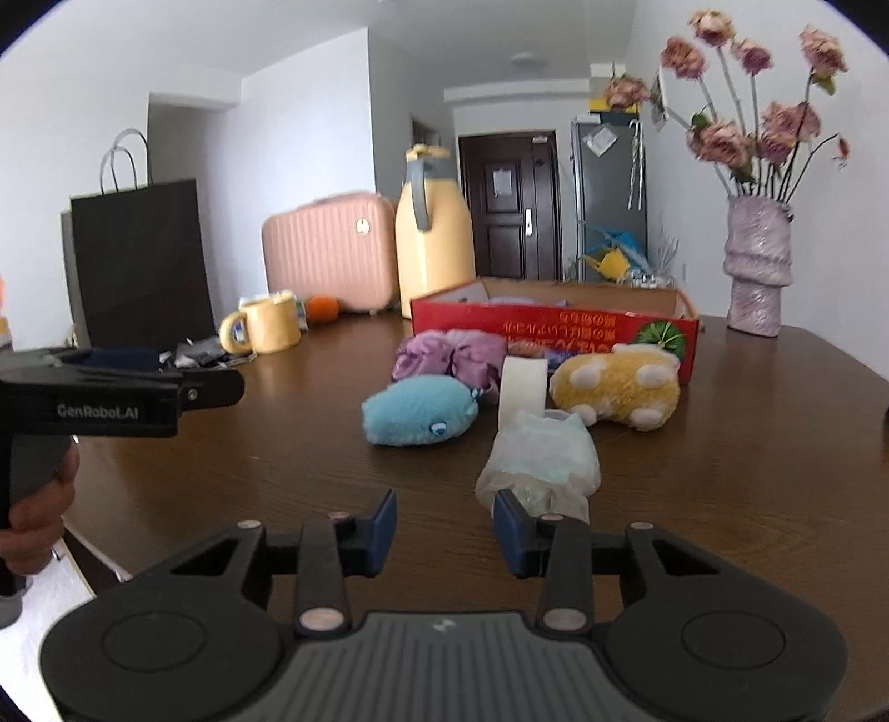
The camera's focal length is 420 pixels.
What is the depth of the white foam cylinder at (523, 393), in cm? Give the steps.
Real size ≈ 3.4 cm
Opposite edges: (500, 392), (546, 395)
Apparent size = √((546 - 500)² + (395 - 392)²) = 46 px
Distance from the camera = focal length × real size / apparent size = 420 × 3.4 / 46 = 31.0 cm
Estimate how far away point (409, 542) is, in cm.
21.2
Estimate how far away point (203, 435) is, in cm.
34.7
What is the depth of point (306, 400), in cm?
41.2
